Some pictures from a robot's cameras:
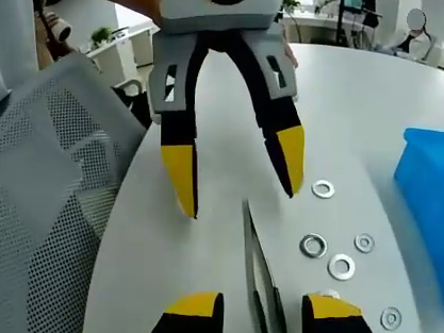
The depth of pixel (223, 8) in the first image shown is 115 millimetres.
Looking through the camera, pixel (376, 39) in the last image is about 1708 millimetres away.
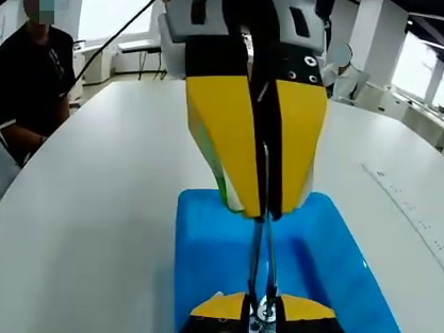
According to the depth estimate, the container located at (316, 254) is 169 millimetres from the camera.
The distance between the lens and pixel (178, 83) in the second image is 640 millimetres.
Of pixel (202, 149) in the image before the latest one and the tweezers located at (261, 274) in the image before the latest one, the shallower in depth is the tweezers located at (261, 274) in the image before the latest one.
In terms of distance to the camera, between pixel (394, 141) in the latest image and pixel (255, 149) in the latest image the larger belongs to pixel (394, 141) in the latest image.
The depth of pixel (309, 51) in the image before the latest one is 534 millimetres.
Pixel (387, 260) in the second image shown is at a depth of 176 millimetres.
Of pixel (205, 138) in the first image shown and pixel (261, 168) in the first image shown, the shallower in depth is pixel (261, 168) in the first image shown.
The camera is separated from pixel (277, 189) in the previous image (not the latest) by 187 millimetres.
